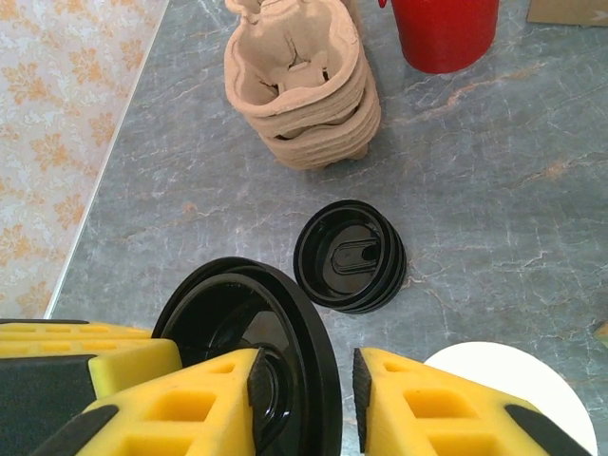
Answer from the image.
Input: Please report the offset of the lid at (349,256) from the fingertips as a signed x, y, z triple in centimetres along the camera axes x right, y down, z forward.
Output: (3.4, -0.9, 21.4)
